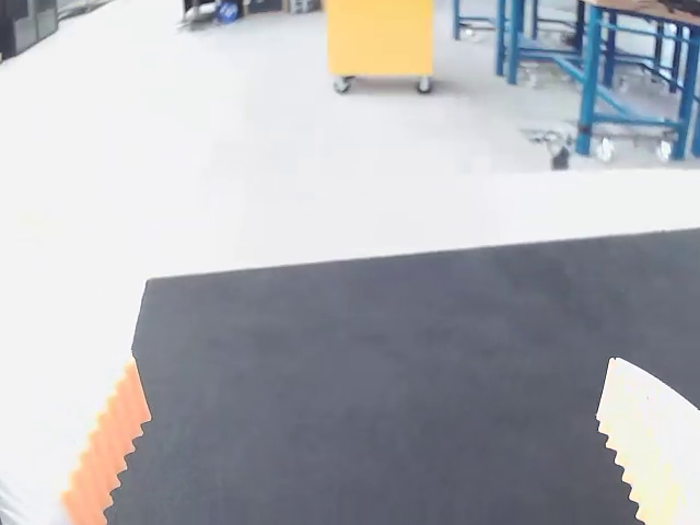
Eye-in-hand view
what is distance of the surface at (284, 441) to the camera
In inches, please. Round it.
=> 21 in
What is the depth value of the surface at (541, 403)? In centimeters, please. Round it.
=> 58 cm
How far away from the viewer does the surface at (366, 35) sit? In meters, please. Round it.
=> 3.66 m
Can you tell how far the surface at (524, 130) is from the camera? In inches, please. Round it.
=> 129 in
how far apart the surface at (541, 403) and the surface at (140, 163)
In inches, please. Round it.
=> 111 in
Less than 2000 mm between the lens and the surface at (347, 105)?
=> no
